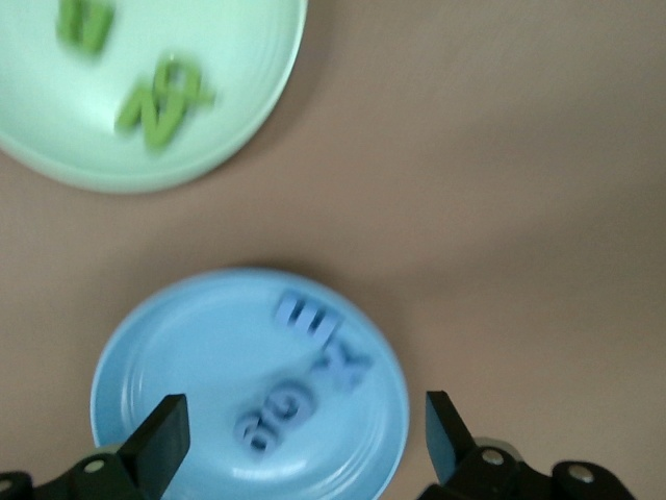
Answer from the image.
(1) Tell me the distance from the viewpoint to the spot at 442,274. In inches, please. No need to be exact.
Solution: 10 in
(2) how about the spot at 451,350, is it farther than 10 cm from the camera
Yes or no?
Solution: yes
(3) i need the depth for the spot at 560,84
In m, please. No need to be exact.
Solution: 0.24 m
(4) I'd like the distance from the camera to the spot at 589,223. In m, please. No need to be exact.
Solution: 0.26 m
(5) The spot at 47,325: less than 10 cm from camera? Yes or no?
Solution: no
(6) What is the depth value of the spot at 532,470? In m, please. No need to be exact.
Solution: 0.11 m
